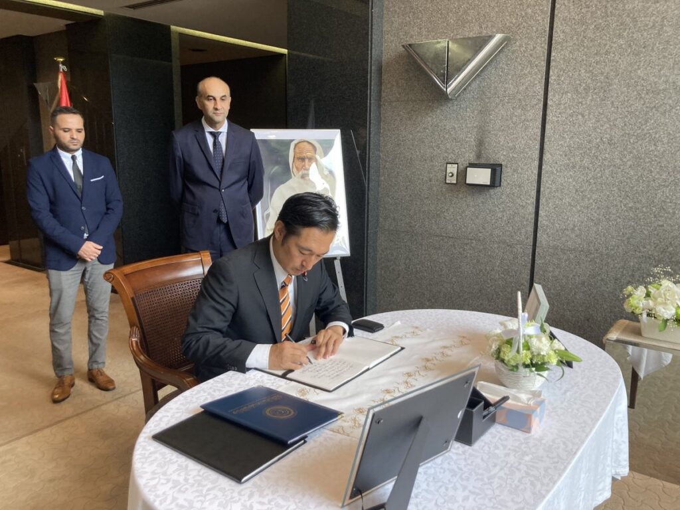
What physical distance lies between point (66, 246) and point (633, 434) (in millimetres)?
2883

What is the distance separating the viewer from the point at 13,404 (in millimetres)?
2973

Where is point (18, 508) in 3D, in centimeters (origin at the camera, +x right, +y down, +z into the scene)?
(-124, 98, 210)

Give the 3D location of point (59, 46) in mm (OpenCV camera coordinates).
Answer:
(-2679, -1988, 5191)

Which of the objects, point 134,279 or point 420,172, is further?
point 420,172

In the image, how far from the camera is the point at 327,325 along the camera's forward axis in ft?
6.17

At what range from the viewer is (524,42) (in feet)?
9.52

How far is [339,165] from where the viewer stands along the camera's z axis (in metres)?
3.26

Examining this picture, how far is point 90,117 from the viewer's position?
15.7 ft

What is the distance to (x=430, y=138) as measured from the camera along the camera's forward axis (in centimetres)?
329

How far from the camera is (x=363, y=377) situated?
1530 millimetres

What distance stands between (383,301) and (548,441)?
2.45m

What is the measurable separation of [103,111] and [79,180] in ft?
6.33

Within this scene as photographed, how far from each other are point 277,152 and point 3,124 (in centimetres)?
430

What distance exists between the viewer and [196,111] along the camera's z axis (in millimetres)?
7691

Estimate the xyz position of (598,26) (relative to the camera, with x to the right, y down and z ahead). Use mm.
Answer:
(1279, -1131, 2689)

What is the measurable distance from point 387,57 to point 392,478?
114 inches

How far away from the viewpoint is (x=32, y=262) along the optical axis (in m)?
6.00

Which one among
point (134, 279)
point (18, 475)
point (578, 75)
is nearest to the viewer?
point (134, 279)

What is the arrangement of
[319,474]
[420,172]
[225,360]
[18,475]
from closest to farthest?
[319,474] → [225,360] → [18,475] → [420,172]

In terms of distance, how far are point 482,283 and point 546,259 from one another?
40 cm

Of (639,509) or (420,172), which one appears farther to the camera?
(420,172)

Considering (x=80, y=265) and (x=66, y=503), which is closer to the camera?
(x=66, y=503)
